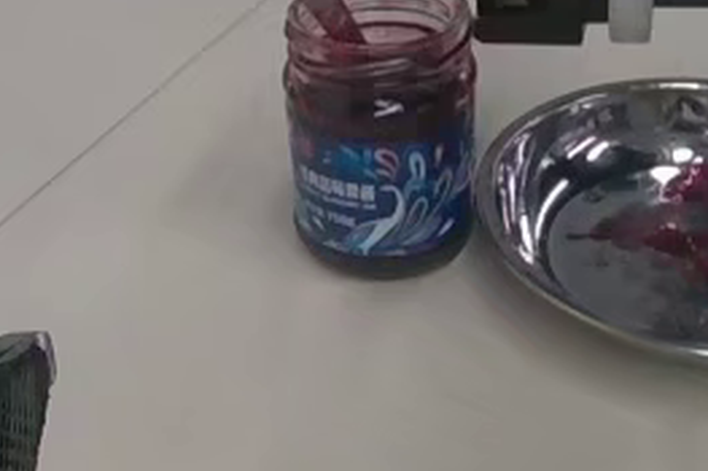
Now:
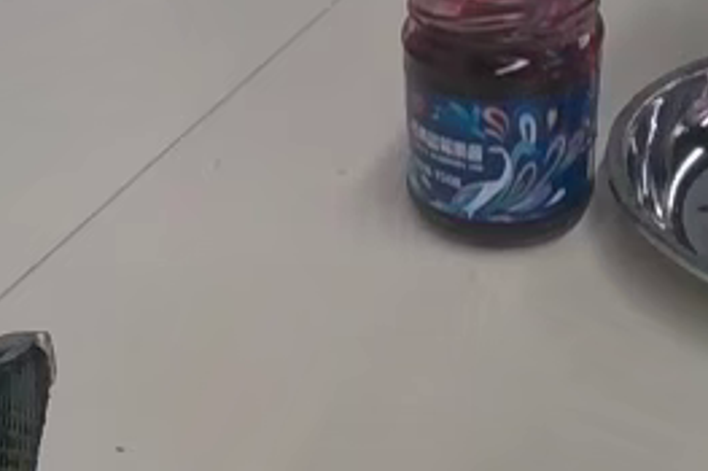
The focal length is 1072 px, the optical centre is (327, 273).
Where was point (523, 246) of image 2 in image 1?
[406, 277]
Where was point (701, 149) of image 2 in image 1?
[566, 181]
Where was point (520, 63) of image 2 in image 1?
[396, 106]
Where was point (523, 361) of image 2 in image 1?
[393, 388]
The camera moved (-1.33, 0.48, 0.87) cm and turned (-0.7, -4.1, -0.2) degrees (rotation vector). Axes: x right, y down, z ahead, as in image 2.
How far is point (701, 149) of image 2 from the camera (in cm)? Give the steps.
Match in image 1: (566, 181)
Lens distortion: small
Without the rotation = (566, 181) rotated by (0.7, 4.1, 0.2) degrees = (649, 167)
Parallax in x = 649 − 701 = -52 px
Pixels from centre = 649 − 327 = 322 px
Depth = (focal length × move right − pixels from centre × move ahead) ÷ parallax = (1072 × (-1.33) − 322 × 0.87) ÷ (-52) = (-1425.76 − 280.14) ÷ (-52) = -1705.9 ÷ (-52) = 32.8 cm
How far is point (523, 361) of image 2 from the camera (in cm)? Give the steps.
Match in image 1: (393, 388)
Lens distortion: small
Without the rotation = (393, 388) rotated by (0.7, 4.1, 0.2) degrees = (470, 376)
Parallax in x = 470 − 523 = -53 px
Pixels from centre = 470 − 327 = 143 px
Depth = (focal length × move right − pixels from centre × move ahead) ÷ parallax = (1072 × (-1.33) − 143 × 0.87) ÷ (-53) = (-1425.76 − 124.41) ÷ (-53) = -1550.17 ÷ (-53) = 29.2 cm
